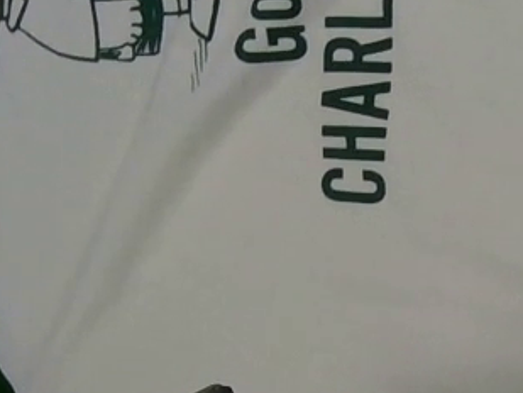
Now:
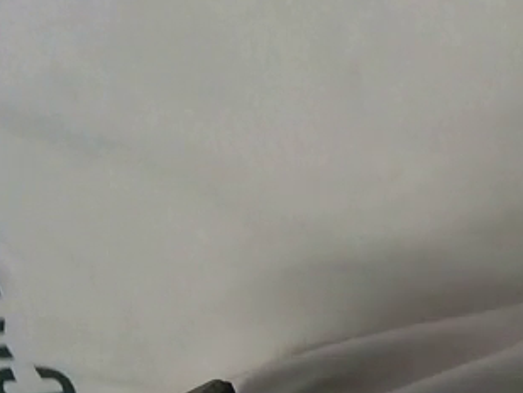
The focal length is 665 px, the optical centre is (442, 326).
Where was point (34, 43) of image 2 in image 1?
out of view
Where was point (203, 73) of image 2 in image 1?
out of view
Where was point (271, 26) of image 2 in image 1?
out of view
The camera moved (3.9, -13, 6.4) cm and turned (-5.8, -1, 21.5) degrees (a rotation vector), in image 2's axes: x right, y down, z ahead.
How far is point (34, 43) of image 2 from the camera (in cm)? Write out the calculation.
Match in image 1: out of view, so can't triangulate
Estimated depth: about 15.1 cm
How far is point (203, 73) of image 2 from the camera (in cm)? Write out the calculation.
Match in image 1: out of view, so can't triangulate
Estimated depth: about 14.5 cm
